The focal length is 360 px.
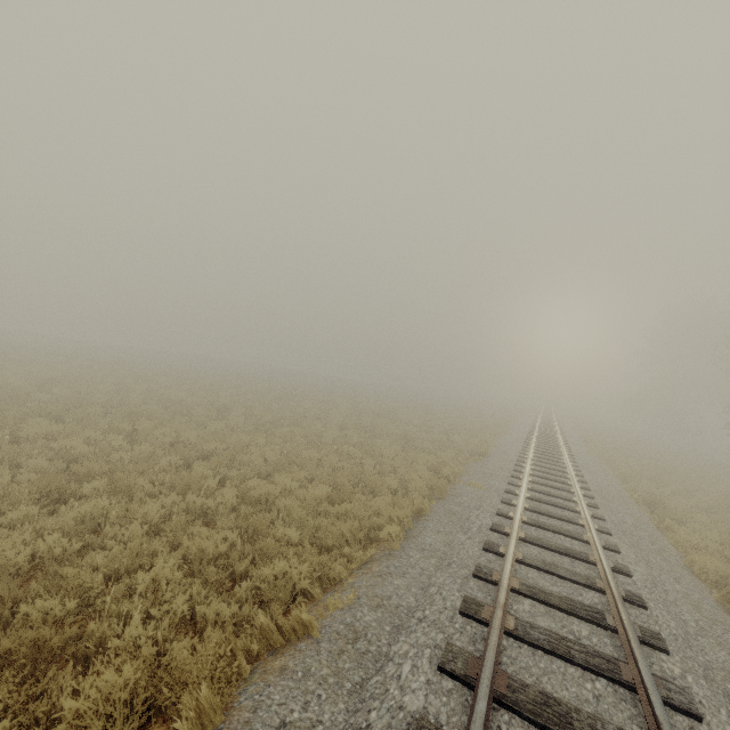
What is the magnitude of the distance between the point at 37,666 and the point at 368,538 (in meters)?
5.45

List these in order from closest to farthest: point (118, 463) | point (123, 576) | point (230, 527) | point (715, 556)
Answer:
point (123, 576) → point (230, 527) → point (118, 463) → point (715, 556)

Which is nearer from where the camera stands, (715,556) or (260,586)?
(260,586)

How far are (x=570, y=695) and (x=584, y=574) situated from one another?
307 centimetres

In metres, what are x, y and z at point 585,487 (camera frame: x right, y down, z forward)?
(7.63, 4.24, 12.62)

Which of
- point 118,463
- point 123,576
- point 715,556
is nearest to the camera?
point 123,576

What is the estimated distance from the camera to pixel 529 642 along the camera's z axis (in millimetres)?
4441

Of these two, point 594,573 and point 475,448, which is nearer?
point 594,573

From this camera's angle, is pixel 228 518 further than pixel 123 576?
Yes

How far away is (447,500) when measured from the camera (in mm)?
9719

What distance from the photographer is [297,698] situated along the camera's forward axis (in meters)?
3.44

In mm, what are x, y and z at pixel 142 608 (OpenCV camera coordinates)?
(-2787, 3044, 4562)

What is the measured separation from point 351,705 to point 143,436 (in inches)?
398

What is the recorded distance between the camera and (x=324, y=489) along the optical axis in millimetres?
8773

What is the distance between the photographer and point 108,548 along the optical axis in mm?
5766

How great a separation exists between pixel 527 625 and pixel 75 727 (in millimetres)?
4833

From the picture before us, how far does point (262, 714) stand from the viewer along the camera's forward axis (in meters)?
3.25

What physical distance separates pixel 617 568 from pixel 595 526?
226cm

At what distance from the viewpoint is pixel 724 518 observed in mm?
12617

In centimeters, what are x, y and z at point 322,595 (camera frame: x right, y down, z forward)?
(-65, 350, 554)

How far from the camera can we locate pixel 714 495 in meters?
15.7

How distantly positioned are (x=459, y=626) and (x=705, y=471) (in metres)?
26.8

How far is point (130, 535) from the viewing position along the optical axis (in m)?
5.94
